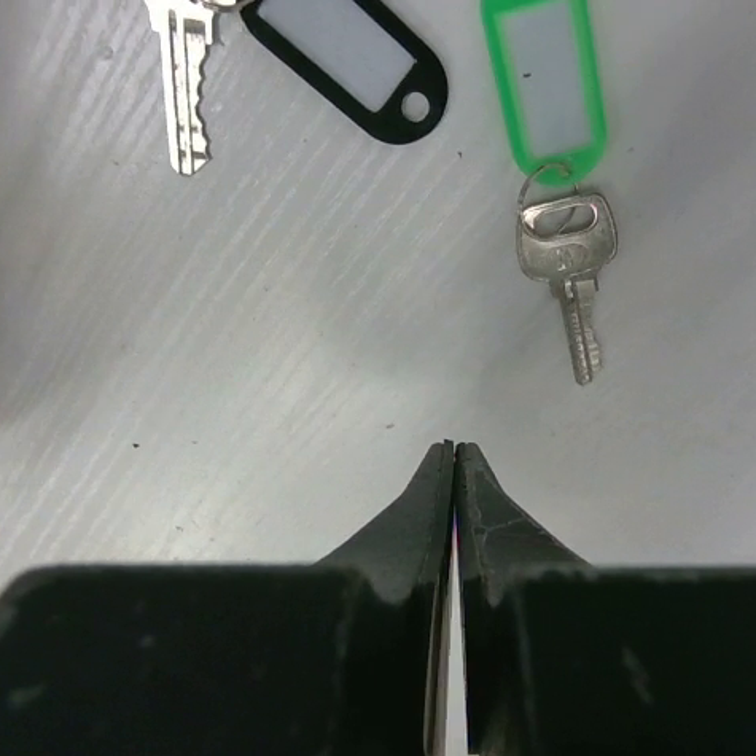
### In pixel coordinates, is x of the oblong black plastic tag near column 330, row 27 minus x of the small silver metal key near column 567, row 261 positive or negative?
Negative

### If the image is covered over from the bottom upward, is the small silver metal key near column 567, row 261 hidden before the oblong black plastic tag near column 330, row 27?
Yes

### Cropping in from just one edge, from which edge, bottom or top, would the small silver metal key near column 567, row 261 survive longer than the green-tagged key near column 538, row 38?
Top

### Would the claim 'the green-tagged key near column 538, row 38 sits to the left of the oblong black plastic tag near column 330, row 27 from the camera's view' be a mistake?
Yes

